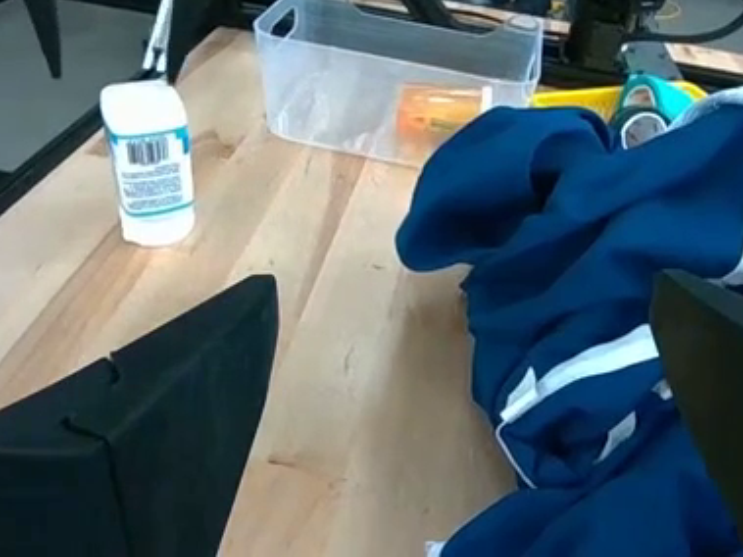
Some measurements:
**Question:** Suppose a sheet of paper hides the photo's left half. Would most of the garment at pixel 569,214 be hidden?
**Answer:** no

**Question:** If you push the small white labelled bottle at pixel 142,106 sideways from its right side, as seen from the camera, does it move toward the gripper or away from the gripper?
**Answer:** away from the gripper

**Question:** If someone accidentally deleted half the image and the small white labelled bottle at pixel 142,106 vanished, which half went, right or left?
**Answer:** left

